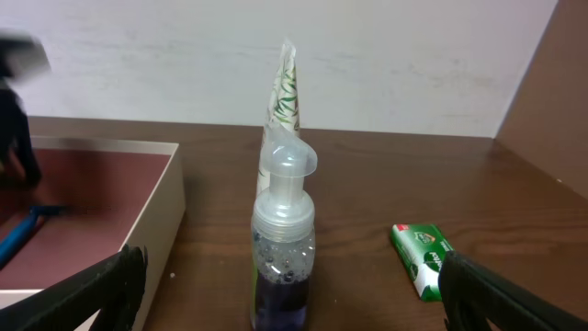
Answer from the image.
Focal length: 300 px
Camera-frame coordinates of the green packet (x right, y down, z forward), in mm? (138, 84, 320)
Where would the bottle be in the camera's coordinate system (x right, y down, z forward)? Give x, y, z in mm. (-5, 34, 184)
